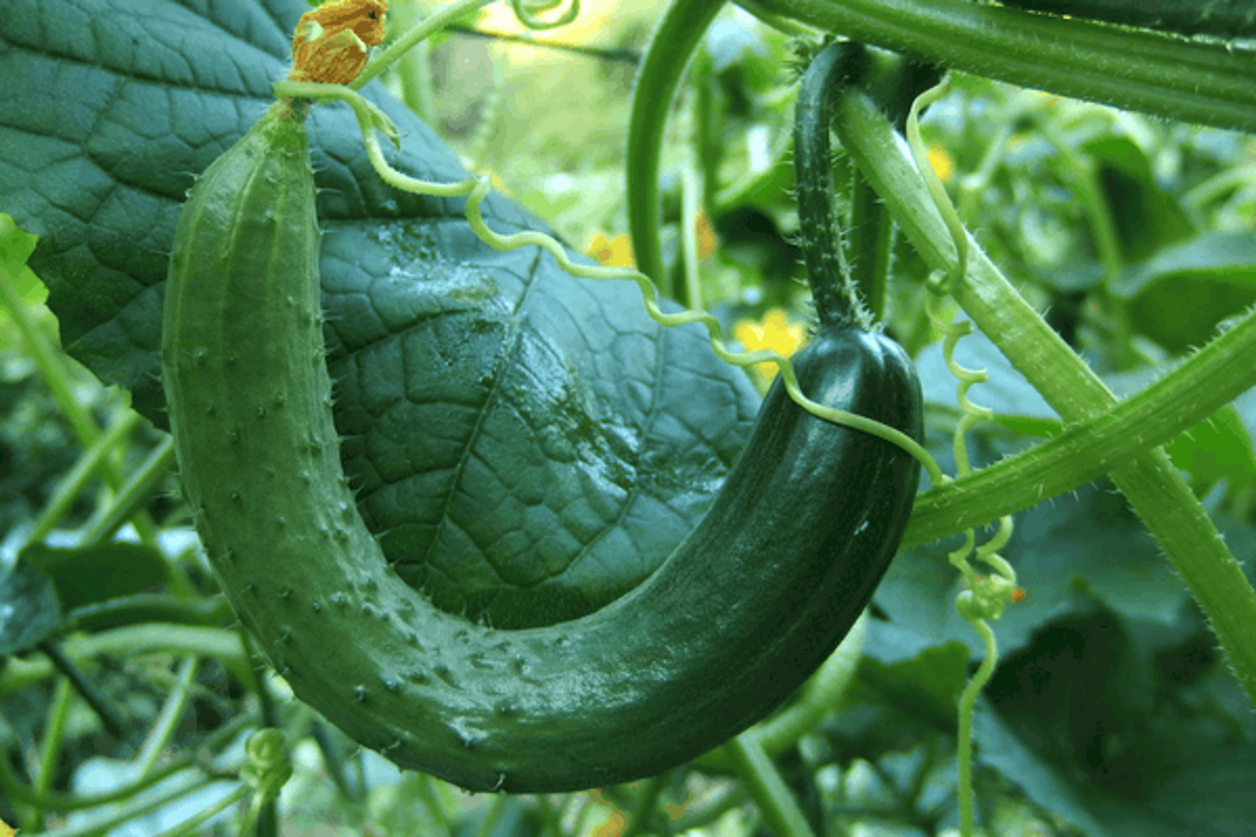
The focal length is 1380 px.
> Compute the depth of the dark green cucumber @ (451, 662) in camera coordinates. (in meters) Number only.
0.336
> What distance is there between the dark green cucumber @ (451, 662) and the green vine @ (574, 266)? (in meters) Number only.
0.103
